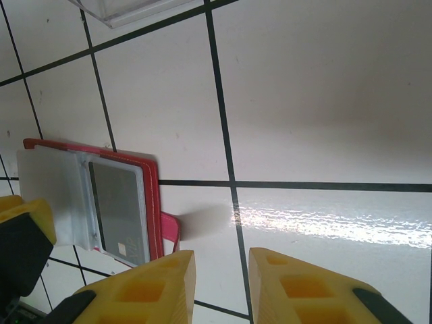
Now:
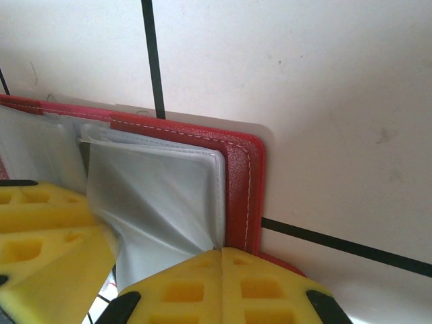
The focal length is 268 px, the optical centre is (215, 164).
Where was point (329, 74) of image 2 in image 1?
[158, 118]
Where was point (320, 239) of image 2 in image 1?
[175, 182]
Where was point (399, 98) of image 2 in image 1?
[176, 122]
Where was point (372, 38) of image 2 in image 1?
[164, 106]
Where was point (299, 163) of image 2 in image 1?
[159, 151]
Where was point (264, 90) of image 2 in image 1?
[143, 126]
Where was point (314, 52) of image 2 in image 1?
[153, 111]
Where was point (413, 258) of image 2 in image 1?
[200, 179]
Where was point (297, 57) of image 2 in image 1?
[149, 114]
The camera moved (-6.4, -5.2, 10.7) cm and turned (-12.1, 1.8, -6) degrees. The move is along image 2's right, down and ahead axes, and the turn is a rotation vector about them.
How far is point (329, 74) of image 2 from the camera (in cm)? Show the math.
Same point in image 1: (158, 118)
Lens distortion: small
Without the rotation = (158, 118) rotated by (12.1, -1.8, 6) degrees = (154, 49)
Shift in x = 154 - 329 = -175 px
Pixels from centre = 154 - 215 = -61 px
Depth = (focal length · move right - pixels from centre · move ahead) / shift = (268 · (-6.4) - (-61) · 10.7) / (-175) = (-1715.2 - (-652.7)) / (-175) = -1062.5 / (-175) = 6.1 cm
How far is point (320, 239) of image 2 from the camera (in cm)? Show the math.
Same point in image 1: (175, 182)
Lens distortion: small
Without the rotation = (175, 182) rotated by (12.1, -1.8, 6) degrees = (167, 120)
Shift in x = 167 - 320 = -153 px
Pixels from centre = 167 - 215 = -48 px
Depth = (focal length · move right - pixels from centre · move ahead) / shift = (268 · (-6.4) - (-48) · 10.7) / (-153) = (-1715.2 - (-513.6)) / (-153) = -1201.6 / (-153) = 7.9 cm
